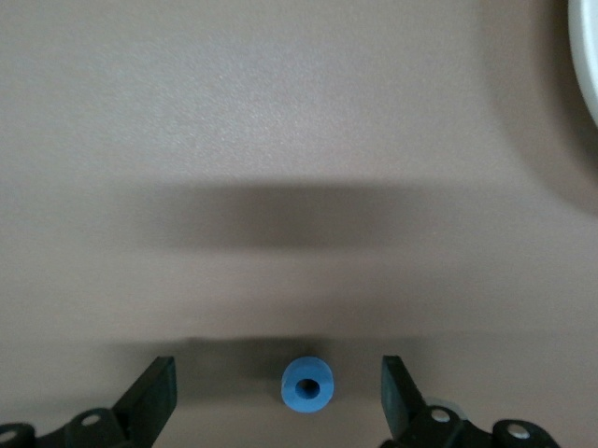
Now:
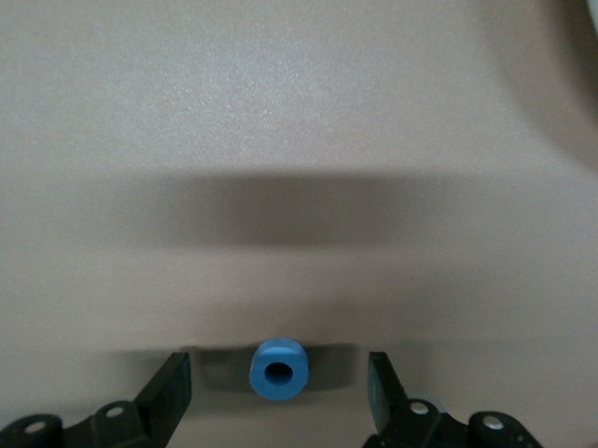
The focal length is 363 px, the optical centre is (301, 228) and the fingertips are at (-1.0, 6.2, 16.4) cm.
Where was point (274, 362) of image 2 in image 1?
[304, 378]
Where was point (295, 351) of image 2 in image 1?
[322, 368]
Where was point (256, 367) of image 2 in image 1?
[288, 383]
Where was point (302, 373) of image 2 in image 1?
[327, 388]
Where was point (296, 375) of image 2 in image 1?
[323, 390]
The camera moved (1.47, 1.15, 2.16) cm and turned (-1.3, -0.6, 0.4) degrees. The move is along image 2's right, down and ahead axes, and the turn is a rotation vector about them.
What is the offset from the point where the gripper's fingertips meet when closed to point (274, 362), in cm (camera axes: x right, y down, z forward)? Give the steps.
Same point in image 1: (304, 378)
Lens distortion: small
Corrected for the turn = (304, 378) rotated by (1.3, 0.6, -0.4) degrees = (309, 368)
Shift in x = 309 - 274 = 35 px
Pixels from centre = 309 - 301 = 8 px
Depth = (focal length * move right - pixels from centre * move ahead) / shift = (363 * 1.47 - 8 * 2.16) / 35 = (533.61 - 17.28) / 35 = 516.33 / 35 = 14.8 cm
Right of the camera = (x - centre x) * depth / focal length = (274 - 301) * 14.8 / 363 = -1.1 cm
Down from the camera = (y - centre y) * depth / focal length = (362 - 228) * 14.8 / 363 = 5.5 cm
From the fingertips = (right, down, depth) - fingertips = (-1.1, 5.5, 14.8) - (-1.0, 6.2, 16.4) = (-0.1, -0.7, -1.6) cm
Would closing now pinch that exact spot? yes
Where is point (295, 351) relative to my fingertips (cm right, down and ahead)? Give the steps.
Same point in image 1: (322, 368)
Lens distortion: small
Corrected for the turn = (322, 368) rotated by (1.3, 0.6, -0.4) degrees = (327, 359)
Shift in x = 327 - 295 = 32 px
Pixels from centre = 327 - 301 = 26 px
Depth = (focal length * move right - pixels from centre * move ahead) / shift = (363 * 1.47 - 26 * 2.16) / 32 = (533.61 - 56.16) / 32 = 477.45 / 32 = 14.9 cm
Right of the camera = (x - centre x) * depth / focal length = (295 - 301) * 14.9 / 363 = -0.2 cm
Down from the camera = (y - centre y) * depth / focal length = (351 - 228) * 14.9 / 363 = 5.0 cm
From the fingertips = (right, down, depth) - fingertips = (-0.2, 5.0, 14.9) - (-1.0, 6.2, 16.4) = (0.8, -1.2, -1.5) cm
Would closing now pinch that exact spot? maybe
